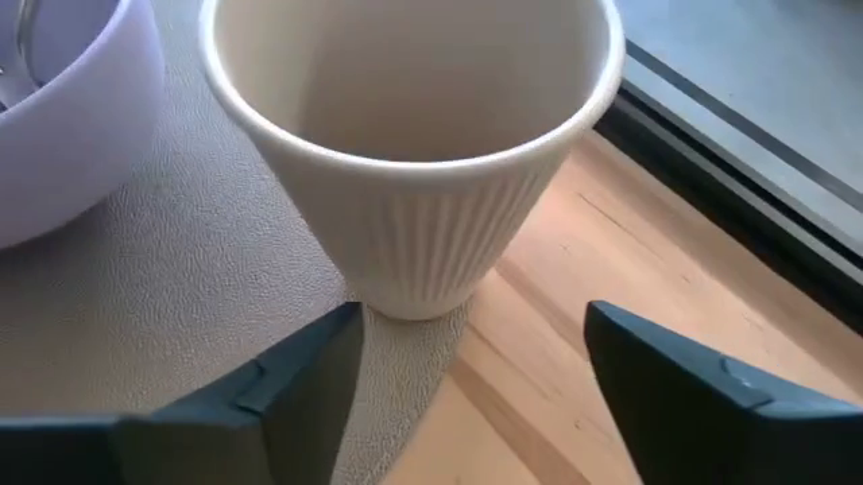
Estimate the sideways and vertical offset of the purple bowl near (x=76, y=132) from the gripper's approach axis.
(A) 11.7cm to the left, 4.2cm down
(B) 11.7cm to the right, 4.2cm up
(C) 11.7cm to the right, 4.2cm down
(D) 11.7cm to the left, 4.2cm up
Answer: D
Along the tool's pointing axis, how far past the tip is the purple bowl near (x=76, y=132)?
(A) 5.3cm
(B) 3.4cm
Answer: B
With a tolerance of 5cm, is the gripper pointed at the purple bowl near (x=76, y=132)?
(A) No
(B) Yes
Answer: A
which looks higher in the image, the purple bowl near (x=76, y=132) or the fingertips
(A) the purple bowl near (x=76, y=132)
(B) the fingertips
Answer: A
